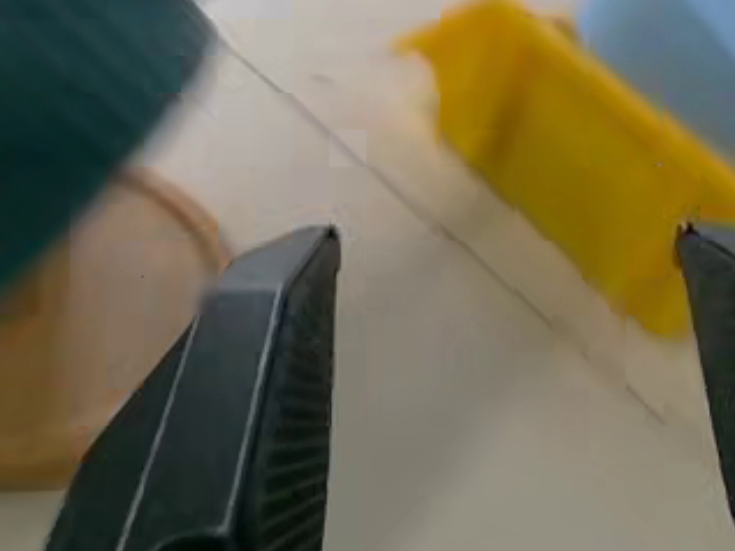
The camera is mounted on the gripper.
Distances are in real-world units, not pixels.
est. distance the point at <3, 278> to the point at <270, 498>: 0.11 m.
farther from camera (the point at <107, 133> vs the point at <555, 142>): The point at <555, 142>.
camera-nearest of the point at <270, 498> and the point at <140, 244>: The point at <270, 498>.
